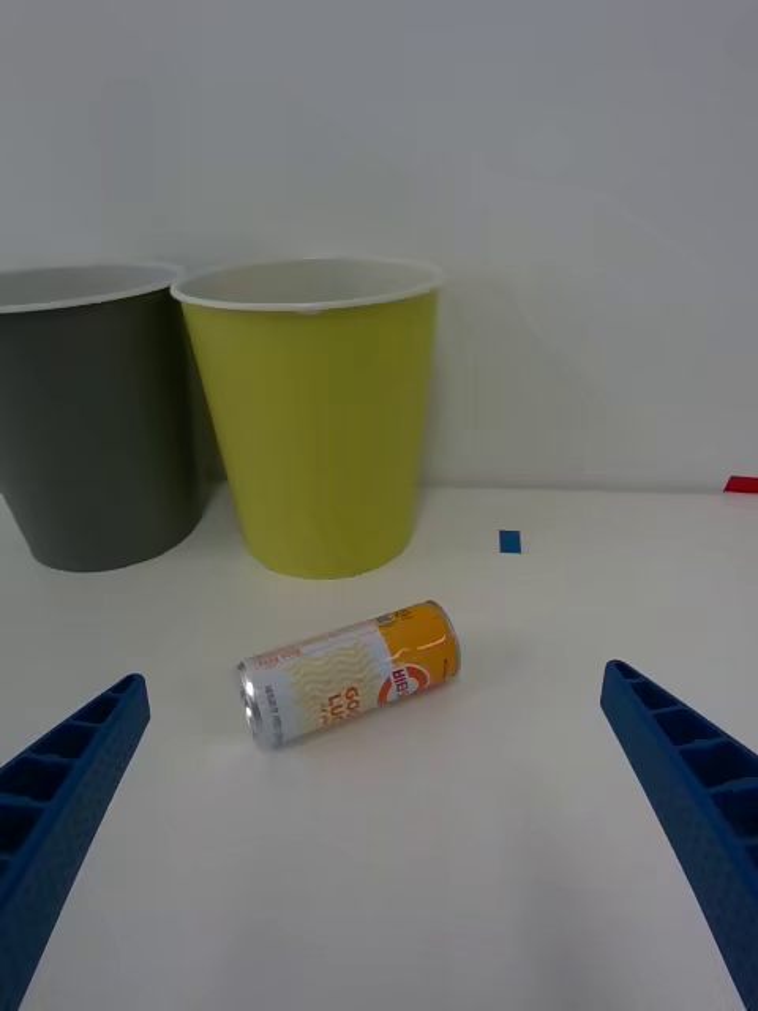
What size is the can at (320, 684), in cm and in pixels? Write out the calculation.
Physical size ≈ 13.5 cm
Opposite edges: (246, 709), (457, 638)
Apparent size = √((457 - 246)² + (709 - 638)²) = 223 px
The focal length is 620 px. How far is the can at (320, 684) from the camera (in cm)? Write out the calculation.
Depth = focal length · physical size / apparent size = 620 · 13.5 / 223 = 37.5 cm
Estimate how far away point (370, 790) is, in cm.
34.6
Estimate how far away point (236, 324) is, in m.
0.404
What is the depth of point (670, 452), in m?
0.622
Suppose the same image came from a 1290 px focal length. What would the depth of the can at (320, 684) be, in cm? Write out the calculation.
Depth = focal length · physical size / apparent size = 1290 · 13.5 / 223 = 78.1 cm
